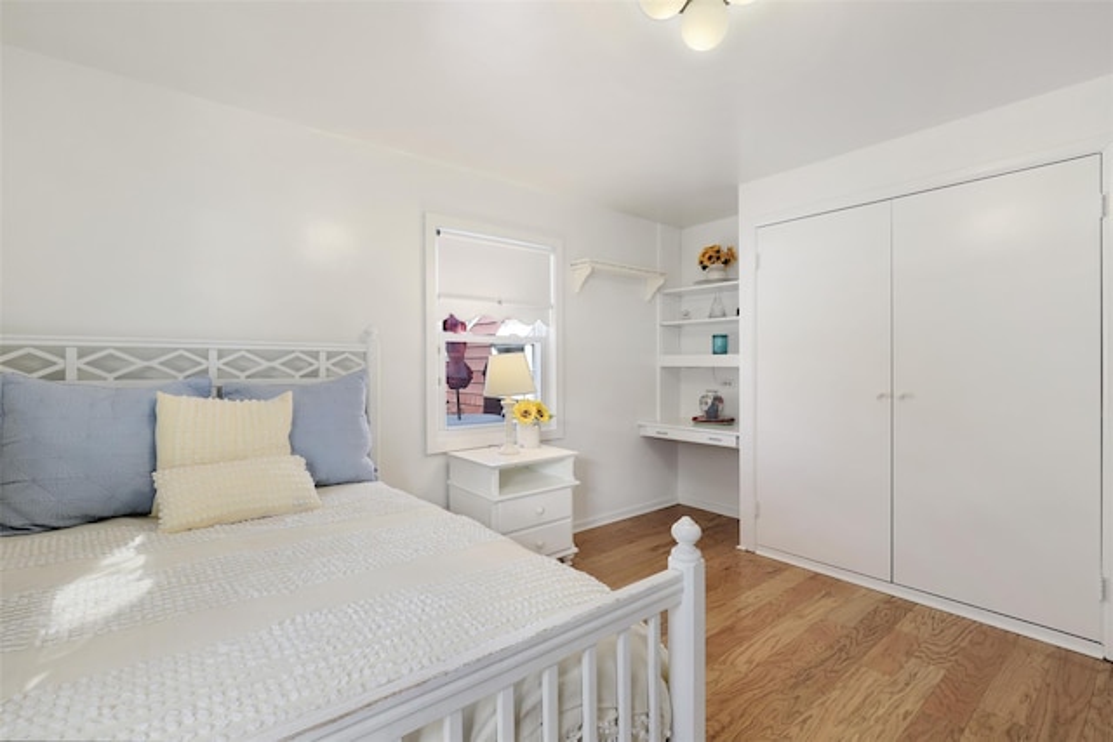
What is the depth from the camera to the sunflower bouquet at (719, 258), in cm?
364.3
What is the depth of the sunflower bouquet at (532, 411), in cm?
291.5
